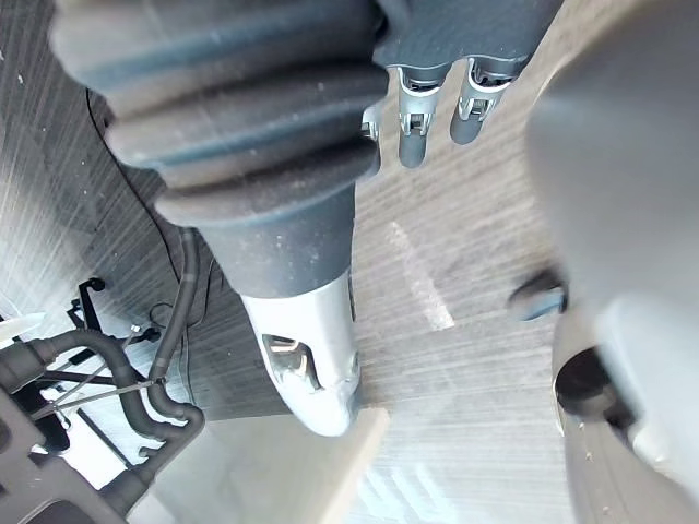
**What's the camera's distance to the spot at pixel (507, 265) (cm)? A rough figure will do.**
Roughly 57 cm

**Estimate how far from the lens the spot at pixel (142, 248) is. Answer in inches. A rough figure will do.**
Roughly 36 in

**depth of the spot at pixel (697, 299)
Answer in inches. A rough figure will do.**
Roughly 4 in

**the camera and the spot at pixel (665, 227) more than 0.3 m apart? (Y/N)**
N

